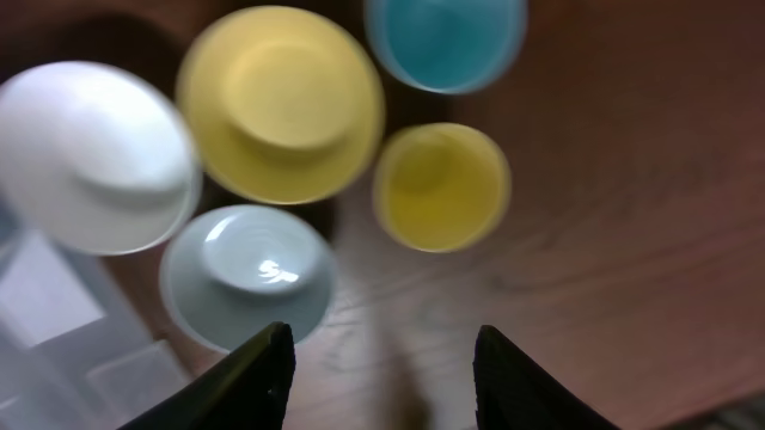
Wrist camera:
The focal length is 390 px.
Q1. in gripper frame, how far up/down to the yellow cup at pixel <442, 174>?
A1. 29 millimetres down

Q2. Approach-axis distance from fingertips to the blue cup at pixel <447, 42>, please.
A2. 218 millimetres

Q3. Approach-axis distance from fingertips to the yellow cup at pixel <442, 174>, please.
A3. 221 millimetres

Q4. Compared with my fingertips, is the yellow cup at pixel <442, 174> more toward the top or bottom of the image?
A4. Top

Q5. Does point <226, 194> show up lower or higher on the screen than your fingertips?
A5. Higher

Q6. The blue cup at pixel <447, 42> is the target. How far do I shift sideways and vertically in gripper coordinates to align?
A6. 46 millimetres right, 68 millimetres up

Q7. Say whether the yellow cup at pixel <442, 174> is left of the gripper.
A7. No

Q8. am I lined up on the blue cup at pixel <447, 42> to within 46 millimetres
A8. No

